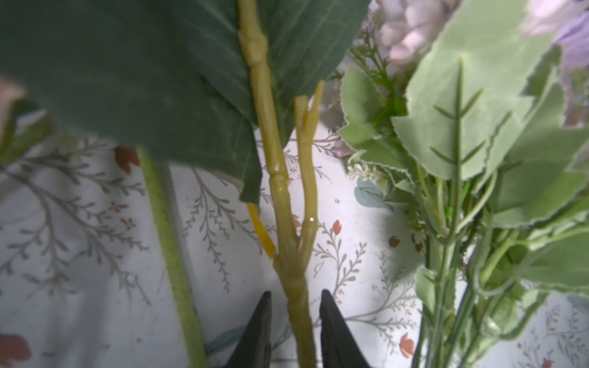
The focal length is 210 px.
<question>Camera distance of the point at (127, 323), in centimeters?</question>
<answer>8.1 centimeters</answer>
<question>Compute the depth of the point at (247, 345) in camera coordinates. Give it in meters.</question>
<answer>0.065 meters</answer>
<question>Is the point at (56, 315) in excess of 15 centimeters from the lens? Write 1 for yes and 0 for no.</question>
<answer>0</answer>
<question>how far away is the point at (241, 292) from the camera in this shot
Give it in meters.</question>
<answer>0.097 meters</answer>
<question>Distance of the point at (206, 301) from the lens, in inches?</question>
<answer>3.6 inches</answer>
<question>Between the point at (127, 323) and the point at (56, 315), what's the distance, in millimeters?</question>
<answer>23 millimeters</answer>
